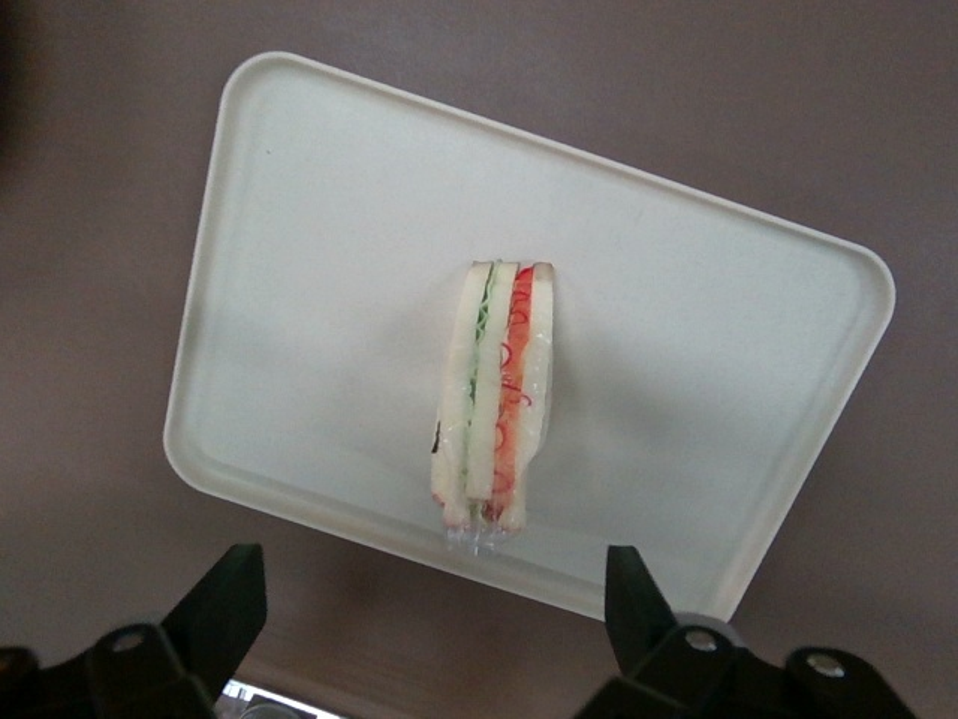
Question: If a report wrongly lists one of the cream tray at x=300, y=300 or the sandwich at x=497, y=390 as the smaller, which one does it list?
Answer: the cream tray

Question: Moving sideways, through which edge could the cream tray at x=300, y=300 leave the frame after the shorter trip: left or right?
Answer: left

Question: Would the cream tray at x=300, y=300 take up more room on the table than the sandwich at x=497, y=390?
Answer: yes

